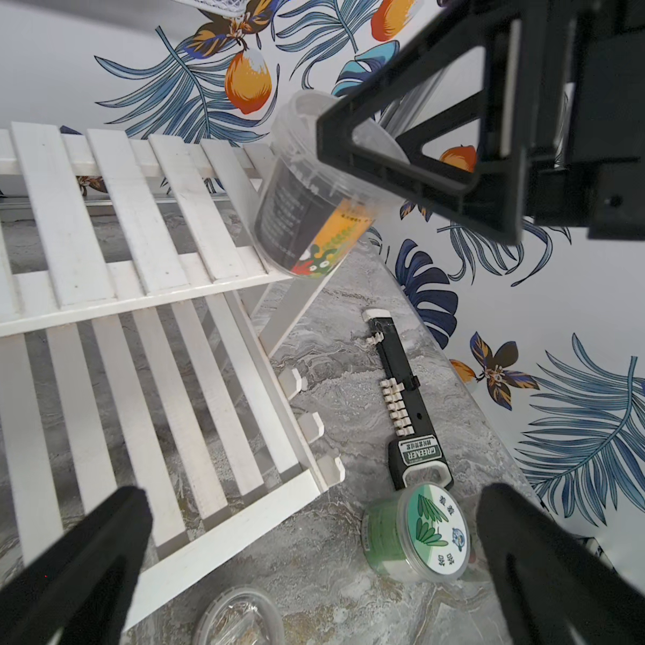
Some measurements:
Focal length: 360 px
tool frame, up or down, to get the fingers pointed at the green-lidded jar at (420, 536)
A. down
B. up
A
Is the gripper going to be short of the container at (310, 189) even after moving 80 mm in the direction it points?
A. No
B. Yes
B
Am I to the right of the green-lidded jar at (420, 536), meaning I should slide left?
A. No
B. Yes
A
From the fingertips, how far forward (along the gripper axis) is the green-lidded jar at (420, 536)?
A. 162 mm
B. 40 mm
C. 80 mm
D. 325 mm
A
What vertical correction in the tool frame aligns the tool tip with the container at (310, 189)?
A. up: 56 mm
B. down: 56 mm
A
